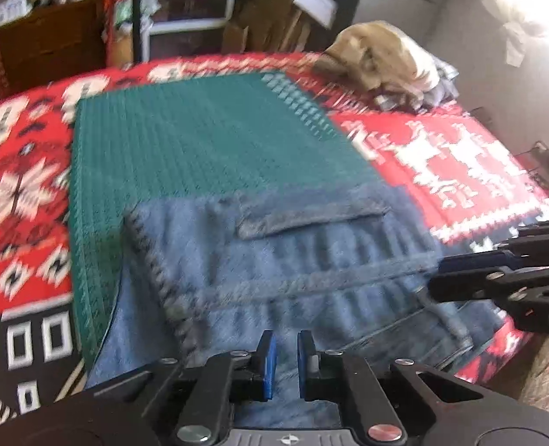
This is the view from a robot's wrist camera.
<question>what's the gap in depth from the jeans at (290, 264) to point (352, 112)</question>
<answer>About 21.2 centimeters.</answer>
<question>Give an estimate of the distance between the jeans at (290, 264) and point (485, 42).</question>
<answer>About 166.5 centimeters.</answer>
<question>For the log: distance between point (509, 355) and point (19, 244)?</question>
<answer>About 45.0 centimeters.</answer>
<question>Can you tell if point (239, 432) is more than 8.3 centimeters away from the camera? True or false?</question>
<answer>False.</answer>
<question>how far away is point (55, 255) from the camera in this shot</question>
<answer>About 21.7 centimeters.</answer>
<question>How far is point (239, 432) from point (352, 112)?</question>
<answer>About 43.3 centimeters.</answer>
